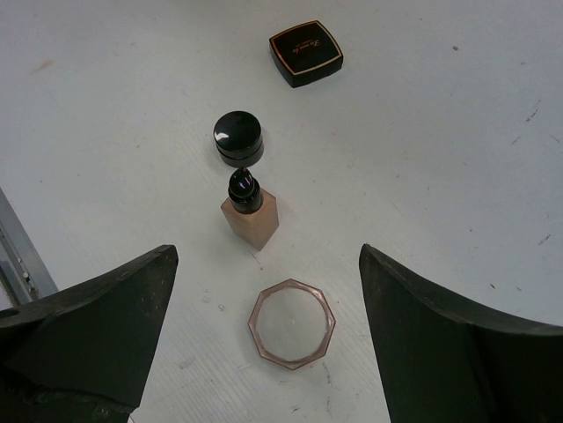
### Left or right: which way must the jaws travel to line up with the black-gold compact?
Right.

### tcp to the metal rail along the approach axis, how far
0.096 meters.

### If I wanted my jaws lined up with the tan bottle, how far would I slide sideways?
0.017 meters left.

